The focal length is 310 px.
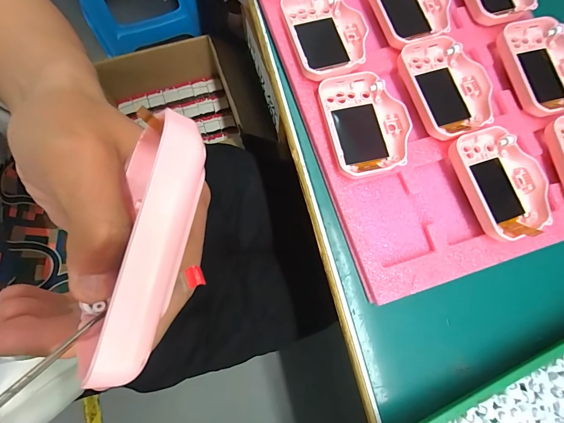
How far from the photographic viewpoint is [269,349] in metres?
0.48

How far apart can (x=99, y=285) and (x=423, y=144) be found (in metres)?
0.24

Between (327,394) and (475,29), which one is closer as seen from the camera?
(475,29)

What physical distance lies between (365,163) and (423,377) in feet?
0.53

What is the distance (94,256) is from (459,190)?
252mm

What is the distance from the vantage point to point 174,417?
35.58 inches

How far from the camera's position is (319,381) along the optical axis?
112.0 centimetres

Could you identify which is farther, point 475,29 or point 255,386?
point 255,386

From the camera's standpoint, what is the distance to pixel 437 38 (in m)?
0.25

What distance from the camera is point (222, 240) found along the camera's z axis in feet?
1.34

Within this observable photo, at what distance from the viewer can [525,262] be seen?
0.23m

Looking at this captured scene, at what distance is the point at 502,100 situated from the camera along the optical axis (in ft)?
0.84

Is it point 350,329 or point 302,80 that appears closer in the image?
point 350,329

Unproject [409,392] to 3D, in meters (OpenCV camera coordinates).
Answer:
(0.092, 0.131, 0.222)

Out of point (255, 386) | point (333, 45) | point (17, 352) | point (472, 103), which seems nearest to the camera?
point (17, 352)

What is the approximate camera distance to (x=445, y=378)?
0.22m

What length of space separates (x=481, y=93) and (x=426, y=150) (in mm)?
66

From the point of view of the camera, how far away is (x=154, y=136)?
0.12 meters

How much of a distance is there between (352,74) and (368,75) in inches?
0.49

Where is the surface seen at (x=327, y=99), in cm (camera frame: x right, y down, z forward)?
(3.7, -9.1, 24.8)

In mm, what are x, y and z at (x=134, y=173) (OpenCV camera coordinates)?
(-61, -16, 129)

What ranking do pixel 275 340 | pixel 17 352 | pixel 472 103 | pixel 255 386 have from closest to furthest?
pixel 17 352, pixel 472 103, pixel 275 340, pixel 255 386
